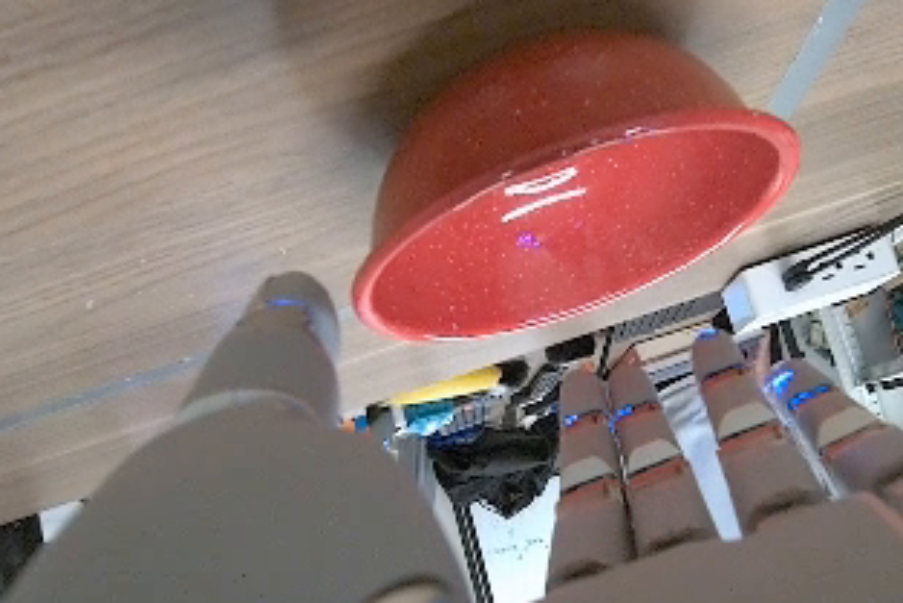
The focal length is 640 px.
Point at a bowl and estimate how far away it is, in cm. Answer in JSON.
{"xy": [575, 186], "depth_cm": 28.7}
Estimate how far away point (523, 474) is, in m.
1.802
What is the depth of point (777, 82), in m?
0.277
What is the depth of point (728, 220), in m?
0.265
